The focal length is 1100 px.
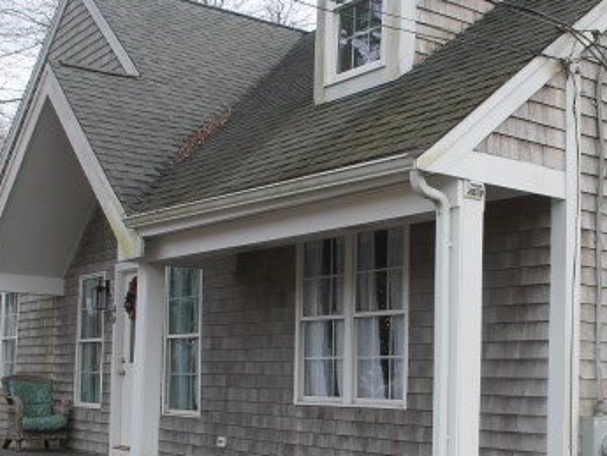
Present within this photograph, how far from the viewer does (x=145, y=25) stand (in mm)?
15208

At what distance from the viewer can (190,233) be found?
31.9 feet

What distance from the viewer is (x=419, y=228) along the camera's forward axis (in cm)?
869

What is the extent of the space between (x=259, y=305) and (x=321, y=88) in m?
2.18

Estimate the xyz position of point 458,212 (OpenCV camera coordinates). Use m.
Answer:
(0.95, -0.10, 6.69)

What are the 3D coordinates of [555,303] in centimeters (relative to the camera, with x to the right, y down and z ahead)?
(168, 50, 721)

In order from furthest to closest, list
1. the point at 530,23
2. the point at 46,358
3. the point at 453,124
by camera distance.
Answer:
the point at 46,358
the point at 530,23
the point at 453,124

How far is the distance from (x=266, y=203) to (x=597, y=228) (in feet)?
8.11

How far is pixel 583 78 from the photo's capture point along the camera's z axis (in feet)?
24.9

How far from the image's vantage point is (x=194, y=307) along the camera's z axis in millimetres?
12023

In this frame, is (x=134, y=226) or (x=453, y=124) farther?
(x=134, y=226)

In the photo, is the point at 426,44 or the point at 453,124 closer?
the point at 453,124

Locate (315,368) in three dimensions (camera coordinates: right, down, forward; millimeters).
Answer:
(110, 1263, 9818)

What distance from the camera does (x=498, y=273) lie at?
7780 mm

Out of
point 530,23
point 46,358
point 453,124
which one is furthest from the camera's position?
point 46,358

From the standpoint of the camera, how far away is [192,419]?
461 inches

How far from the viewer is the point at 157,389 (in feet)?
33.5

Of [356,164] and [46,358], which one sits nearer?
[356,164]

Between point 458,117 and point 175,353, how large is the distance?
6286 millimetres

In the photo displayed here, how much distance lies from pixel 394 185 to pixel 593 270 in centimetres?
154

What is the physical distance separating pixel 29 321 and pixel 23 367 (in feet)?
2.14

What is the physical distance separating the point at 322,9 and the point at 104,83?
11.6 feet

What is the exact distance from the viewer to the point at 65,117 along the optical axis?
11.8 m
